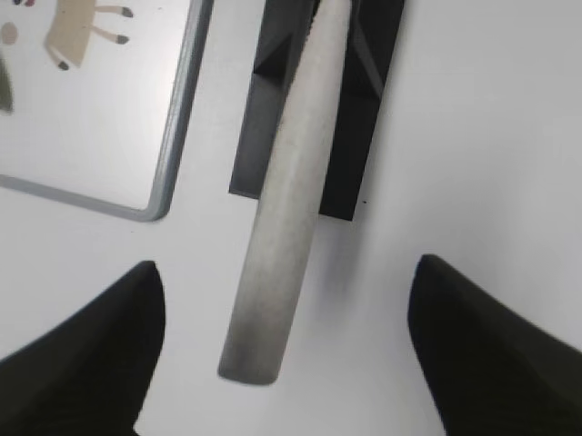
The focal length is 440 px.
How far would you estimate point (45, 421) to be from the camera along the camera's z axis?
0.209 ft

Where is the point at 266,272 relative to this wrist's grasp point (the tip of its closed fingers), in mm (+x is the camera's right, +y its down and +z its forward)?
(-7, -4, 14)

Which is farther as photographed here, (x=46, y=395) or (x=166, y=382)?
(x=166, y=382)

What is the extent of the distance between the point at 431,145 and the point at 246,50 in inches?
4.89

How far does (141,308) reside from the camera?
0.102 m

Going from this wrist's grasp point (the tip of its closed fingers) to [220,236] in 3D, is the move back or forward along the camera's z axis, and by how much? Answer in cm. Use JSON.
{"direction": "forward", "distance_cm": 16.1}

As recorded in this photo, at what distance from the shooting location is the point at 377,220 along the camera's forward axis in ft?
0.908

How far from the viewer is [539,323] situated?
282mm

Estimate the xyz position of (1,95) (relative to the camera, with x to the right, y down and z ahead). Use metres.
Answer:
(-0.174, -0.063, 0.269)

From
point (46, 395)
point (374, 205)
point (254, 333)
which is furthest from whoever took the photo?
point (374, 205)

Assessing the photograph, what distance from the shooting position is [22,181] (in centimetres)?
27.6

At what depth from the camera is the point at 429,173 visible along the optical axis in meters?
0.272

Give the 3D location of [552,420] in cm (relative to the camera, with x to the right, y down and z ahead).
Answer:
(3.5, 3.0, 6.1)

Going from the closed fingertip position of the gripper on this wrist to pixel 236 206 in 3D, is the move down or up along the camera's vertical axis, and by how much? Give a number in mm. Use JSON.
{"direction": "up", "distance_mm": 22}

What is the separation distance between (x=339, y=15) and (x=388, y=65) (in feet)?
0.438

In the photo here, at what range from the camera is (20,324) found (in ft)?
0.966

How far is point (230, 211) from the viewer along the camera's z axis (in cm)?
27.9

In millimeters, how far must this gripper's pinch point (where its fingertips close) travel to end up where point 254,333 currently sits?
22

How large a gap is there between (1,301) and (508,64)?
0.348m

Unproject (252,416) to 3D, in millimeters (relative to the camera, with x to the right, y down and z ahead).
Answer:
(-27, 143, 298)

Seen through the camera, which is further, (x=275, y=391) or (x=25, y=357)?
(x=275, y=391)

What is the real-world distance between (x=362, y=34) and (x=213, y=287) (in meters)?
0.185

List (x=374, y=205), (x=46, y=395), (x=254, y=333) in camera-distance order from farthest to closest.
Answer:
(x=374, y=205) → (x=254, y=333) → (x=46, y=395)

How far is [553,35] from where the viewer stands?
0.258 meters

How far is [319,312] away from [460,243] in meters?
0.098

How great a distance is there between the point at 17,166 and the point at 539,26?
12.59 inches

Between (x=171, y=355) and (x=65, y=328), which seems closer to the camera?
(x=65, y=328)
